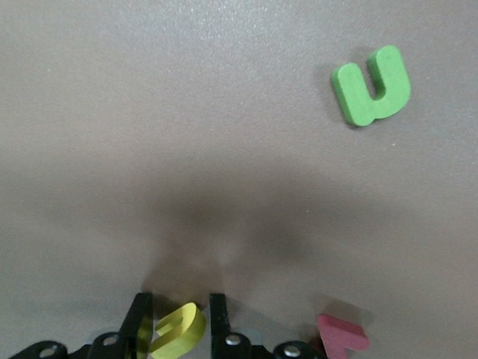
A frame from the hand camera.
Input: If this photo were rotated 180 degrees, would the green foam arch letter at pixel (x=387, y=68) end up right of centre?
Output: no
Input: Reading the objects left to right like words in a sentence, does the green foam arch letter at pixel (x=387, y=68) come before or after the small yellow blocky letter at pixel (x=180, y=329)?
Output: after
